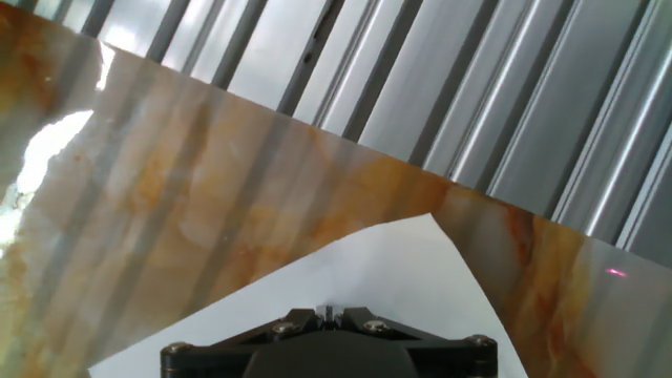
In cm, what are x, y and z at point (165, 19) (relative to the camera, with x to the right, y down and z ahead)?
(-9.6, -9.1, 26.3)

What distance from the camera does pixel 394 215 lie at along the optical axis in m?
0.262

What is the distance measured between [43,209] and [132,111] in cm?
7.4

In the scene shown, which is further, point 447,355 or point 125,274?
point 125,274

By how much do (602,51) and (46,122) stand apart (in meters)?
0.307

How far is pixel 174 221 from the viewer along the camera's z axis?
10.38 inches

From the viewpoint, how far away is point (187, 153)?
26.3 centimetres

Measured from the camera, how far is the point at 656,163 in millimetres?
261

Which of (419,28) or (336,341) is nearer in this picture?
(336,341)

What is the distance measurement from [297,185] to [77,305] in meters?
0.140

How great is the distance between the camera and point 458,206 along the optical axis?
0.859ft

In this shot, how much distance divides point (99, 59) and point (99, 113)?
0.098 feet

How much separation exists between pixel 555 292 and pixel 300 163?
15.7cm

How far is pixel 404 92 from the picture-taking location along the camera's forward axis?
262 millimetres

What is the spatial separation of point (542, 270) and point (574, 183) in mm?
51

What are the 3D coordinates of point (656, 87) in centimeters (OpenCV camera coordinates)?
(17.3, -5.3, 26.0)

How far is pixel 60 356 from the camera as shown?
266 mm

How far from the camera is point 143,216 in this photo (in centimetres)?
26.4

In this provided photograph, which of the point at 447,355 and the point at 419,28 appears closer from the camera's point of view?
the point at 447,355

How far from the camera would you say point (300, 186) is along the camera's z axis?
0.262 meters

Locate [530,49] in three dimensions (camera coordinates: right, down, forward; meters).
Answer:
(0.105, -0.074, 0.261)
